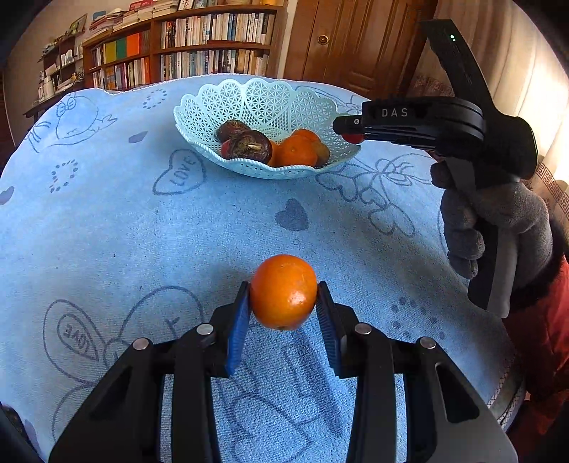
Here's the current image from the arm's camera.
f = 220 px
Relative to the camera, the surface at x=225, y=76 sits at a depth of 15.7 in.
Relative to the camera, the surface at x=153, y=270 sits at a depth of 5.5 in.
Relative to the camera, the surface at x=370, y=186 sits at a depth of 9.8 in.
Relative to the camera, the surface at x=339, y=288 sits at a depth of 6.3 in.
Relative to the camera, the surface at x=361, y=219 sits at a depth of 8.3 in.
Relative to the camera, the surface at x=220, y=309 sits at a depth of 3.6 in.
